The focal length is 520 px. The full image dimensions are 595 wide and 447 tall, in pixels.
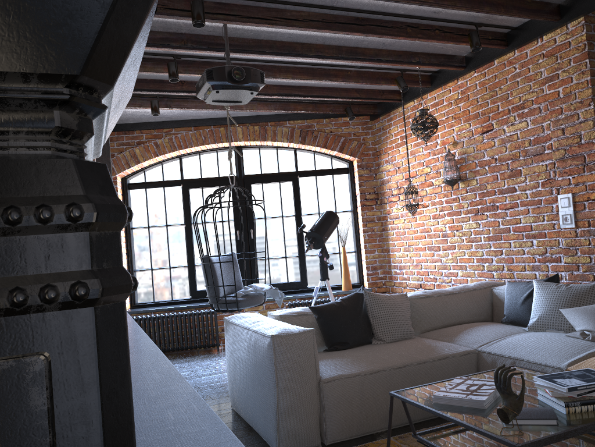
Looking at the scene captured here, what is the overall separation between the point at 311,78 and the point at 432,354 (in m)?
2.72

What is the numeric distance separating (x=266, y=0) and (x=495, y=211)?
8.80ft

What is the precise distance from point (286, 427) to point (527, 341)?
1.57 meters

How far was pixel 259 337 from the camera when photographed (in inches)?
116

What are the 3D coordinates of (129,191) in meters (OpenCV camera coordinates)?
(-2.09, -0.44, 6.41)

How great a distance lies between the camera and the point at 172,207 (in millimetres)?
43091

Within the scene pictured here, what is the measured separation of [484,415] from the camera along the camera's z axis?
6.44 feet

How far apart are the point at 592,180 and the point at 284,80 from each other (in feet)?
8.61

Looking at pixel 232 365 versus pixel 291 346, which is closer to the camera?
pixel 291 346

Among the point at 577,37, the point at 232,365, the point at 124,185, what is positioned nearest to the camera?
the point at 232,365

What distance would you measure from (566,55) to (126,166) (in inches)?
183

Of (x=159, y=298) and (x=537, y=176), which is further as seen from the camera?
(x=159, y=298)

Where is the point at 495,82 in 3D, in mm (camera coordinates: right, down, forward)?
(1729, -1257, 4490)

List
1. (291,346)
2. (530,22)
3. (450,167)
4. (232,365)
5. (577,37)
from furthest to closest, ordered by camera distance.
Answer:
(450,167), (530,22), (577,37), (232,365), (291,346)

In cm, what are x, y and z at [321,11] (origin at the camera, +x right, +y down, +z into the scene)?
(16, -150, 361)

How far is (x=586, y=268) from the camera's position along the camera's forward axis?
149 inches

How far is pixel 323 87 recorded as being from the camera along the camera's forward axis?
534 centimetres

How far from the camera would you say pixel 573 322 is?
3.17 m

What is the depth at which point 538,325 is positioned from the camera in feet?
11.2

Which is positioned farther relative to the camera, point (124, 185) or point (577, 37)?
point (124, 185)

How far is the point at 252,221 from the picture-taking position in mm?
6479

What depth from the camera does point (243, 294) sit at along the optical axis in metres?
4.65

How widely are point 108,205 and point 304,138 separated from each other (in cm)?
616
